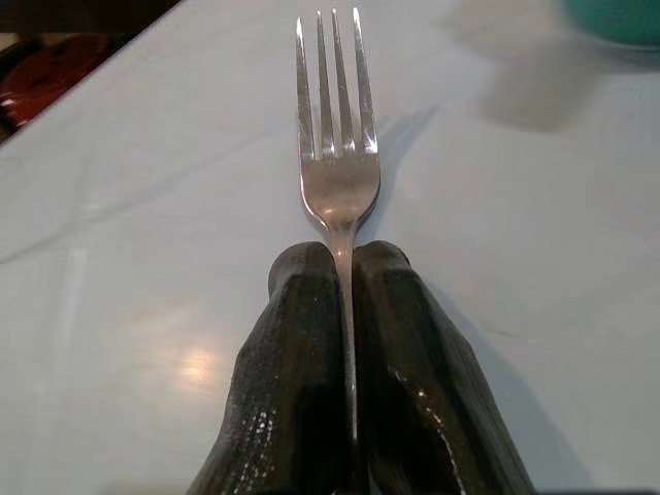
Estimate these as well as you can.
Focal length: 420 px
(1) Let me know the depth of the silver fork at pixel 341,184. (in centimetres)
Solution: 13 centimetres.
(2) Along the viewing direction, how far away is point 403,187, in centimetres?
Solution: 12 centimetres.
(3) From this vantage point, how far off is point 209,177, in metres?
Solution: 0.15 metres.
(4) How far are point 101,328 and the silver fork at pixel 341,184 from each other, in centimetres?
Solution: 8 centimetres.
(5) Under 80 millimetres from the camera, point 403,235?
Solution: No.
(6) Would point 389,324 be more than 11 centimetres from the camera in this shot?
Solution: No.
